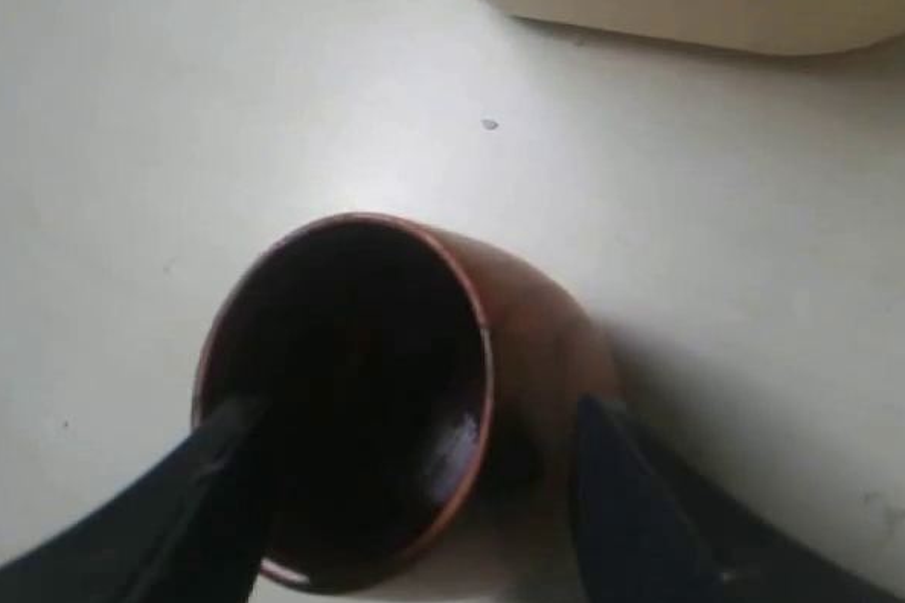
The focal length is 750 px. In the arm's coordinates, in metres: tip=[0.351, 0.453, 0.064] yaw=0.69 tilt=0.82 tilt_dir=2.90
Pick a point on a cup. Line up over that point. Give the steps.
Cup: pixel (402, 387)
Where the gripper would land: (592, 456)
Gap right in the image ≈ -0.041 m
Gap up in the image ≈ 0.016 m
Image right, in the arm's axes = (cos(yaw), sin(yaw)) = (cos(0.69), sin(0.69)) = (0.771, 0.637)
Image up, in the arm's axes = (-sin(yaw), cos(yaw)) = (-0.637, 0.771)
Move = gap right × image right + gap up × image up = -0.041 × (0.771, 0.637) + 0.016 × (-0.637, 0.771) = (-0.042, -0.014) m
Target = tip + move = (0.351, 0.453) + (-0.042, -0.014) = (0.309, 0.439) m
Distance to move = √((-0.042)² + (-0.014)²) = 0.044 m
Lined up to begin with (within 0.02 m)? 0.044 ≥ 0.02, so no
